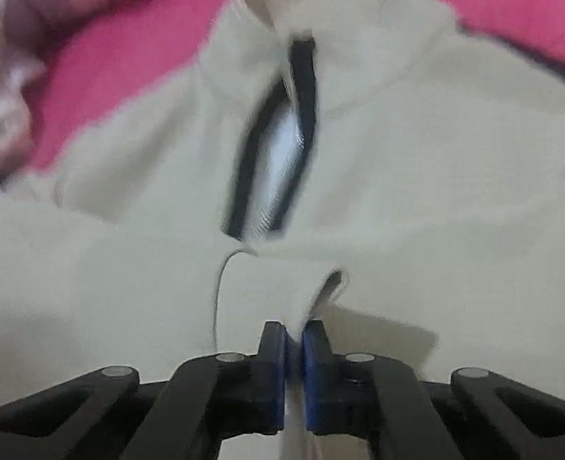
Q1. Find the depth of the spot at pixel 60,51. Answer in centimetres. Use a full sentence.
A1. From where the picture was taken, the spot at pixel 60,51 is about 53.5 cm away.

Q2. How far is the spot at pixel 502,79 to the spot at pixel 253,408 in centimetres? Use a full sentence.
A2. A straight line from the spot at pixel 502,79 to the spot at pixel 253,408 would be 19.7 cm long.

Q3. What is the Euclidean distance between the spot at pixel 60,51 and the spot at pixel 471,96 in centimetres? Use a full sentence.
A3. The segment joining the spot at pixel 60,51 and the spot at pixel 471,96 has a length of 48.3 cm.

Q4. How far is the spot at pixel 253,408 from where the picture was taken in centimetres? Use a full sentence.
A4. Measured from the camera, the spot at pixel 253,408 is 9.0 cm away.

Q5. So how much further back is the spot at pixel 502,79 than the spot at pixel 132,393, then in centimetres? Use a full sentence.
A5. The offset in depth of the spot at pixel 502,79 relative to the spot at pixel 132,393 is 13.5 cm.

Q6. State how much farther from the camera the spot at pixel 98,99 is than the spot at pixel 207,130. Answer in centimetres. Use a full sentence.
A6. The camera's distance to the spot at pixel 98,99 is greater than its distance to the spot at pixel 207,130 by 10.8 cm.

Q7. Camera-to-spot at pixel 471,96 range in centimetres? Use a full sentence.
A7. The distance between the lens and the spot at pixel 471,96 is 22.5 cm.

